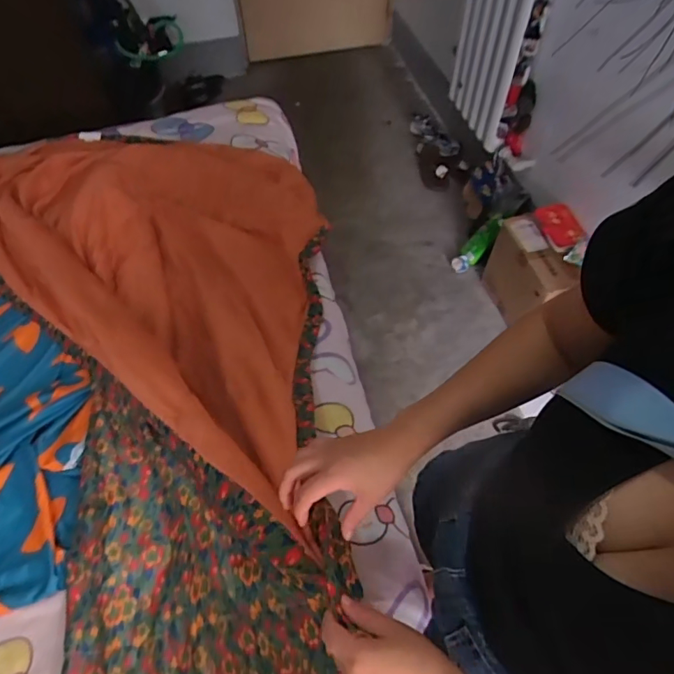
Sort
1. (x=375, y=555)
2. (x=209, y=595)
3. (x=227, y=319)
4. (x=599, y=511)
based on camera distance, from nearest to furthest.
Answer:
(x=599, y=511), (x=209, y=595), (x=375, y=555), (x=227, y=319)

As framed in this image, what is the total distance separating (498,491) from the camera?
467 millimetres

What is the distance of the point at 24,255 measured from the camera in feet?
3.805

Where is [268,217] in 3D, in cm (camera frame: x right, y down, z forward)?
(-18.3, -31.9, 126.8)

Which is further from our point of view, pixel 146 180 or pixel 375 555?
pixel 146 180

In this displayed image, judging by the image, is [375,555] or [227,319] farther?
[227,319]

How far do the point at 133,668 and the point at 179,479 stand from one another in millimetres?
274

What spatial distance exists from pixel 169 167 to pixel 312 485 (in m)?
1.113

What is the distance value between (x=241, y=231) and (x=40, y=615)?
891 mm

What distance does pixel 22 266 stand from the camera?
1154 mm

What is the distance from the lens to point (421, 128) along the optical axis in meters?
2.661

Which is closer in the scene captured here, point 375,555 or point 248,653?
point 248,653

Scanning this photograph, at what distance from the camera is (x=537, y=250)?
63.49 inches

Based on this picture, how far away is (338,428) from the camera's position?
968 mm

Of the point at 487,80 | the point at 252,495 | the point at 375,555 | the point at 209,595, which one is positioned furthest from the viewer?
the point at 487,80

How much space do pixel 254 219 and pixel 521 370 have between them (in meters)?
0.947

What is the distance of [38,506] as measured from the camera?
2.846 ft

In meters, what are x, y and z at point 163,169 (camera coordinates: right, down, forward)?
(-0.466, -0.449, 1.280)

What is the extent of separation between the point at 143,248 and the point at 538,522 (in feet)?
3.373

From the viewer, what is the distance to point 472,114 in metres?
2.235

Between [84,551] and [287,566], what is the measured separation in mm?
498

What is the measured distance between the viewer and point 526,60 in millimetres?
1784

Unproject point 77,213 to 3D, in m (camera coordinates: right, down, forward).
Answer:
(-0.667, -0.318, 1.223)
